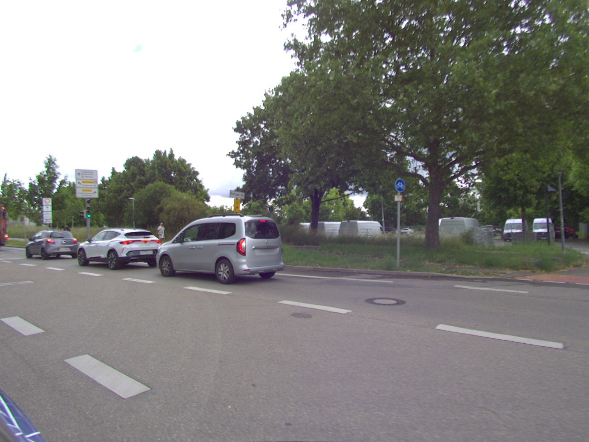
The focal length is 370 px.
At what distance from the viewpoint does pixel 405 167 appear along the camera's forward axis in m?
22.4

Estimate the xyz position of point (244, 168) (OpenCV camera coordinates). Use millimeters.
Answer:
(-3477, -3546, 25601)

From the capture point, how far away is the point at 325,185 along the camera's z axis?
17.6 metres

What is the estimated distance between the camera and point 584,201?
42.6 m

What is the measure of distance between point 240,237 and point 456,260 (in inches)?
351

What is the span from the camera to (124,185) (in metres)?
42.1

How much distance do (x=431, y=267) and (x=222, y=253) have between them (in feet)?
21.5

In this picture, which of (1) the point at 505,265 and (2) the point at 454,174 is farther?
(2) the point at 454,174

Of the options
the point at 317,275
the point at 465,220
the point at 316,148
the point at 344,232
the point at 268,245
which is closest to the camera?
the point at 268,245

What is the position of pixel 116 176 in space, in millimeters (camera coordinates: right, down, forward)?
(-23014, -5643, 47533)

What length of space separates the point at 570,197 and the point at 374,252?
38.3 meters

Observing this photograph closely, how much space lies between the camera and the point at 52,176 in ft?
103

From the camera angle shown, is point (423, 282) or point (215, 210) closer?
point (423, 282)

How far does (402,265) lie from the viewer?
12104 millimetres

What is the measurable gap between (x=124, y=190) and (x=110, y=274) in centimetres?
3179

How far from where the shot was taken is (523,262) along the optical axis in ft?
41.9

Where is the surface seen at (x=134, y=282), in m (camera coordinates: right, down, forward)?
(-4.61, 1.71, 10.59)

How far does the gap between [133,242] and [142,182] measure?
1125 inches

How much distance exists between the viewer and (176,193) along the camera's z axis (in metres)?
32.7

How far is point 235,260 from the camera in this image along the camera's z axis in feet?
30.8

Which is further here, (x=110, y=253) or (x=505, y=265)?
(x=110, y=253)

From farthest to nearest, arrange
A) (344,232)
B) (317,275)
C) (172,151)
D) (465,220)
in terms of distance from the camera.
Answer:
(172,151) > (344,232) > (465,220) > (317,275)

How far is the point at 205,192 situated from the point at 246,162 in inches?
763
